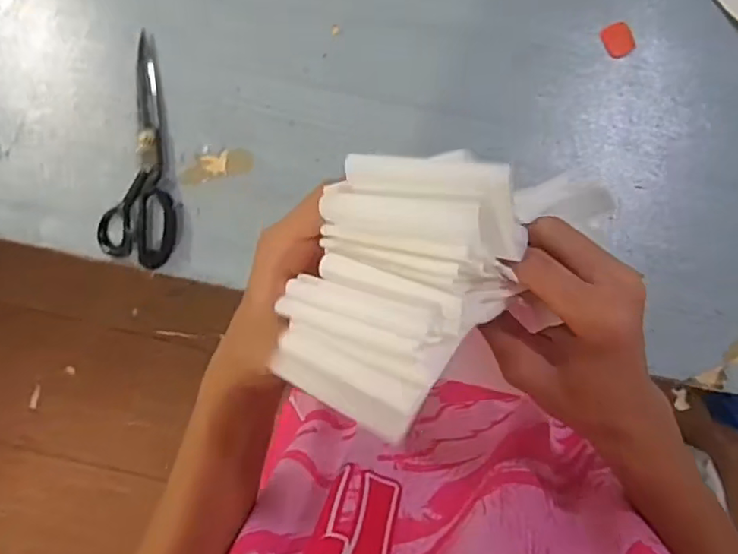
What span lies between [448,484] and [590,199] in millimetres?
453

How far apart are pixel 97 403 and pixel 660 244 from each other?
1354 mm

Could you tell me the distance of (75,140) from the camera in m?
0.76

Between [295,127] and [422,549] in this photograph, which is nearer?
[422,549]

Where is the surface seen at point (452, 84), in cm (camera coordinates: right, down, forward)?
(11.2, -25.8, 74.6)

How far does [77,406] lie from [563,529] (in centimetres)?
143.7

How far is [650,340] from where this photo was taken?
0.70m

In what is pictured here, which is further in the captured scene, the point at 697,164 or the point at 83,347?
the point at 83,347

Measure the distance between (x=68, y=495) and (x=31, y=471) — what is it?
0.353ft

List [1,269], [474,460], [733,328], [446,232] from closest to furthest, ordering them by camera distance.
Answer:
[446,232] → [474,460] → [733,328] → [1,269]

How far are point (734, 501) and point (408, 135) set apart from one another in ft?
4.13

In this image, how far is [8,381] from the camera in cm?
151.9

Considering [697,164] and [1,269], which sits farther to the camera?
[1,269]

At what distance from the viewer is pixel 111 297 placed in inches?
58.40

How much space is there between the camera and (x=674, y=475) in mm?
305

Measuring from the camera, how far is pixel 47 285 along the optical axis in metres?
1.47

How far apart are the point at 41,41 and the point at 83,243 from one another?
0.928 ft

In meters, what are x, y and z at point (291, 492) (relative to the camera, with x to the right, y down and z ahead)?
(-0.047, 0.134, 0.386)

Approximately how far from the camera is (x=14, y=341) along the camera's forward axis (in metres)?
1.51

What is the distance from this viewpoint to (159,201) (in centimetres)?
73.0

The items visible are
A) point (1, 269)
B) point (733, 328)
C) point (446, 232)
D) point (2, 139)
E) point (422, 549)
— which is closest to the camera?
point (446, 232)

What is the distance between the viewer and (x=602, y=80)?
2.320 ft

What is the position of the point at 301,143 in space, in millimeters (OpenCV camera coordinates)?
(-84, -173, 740)
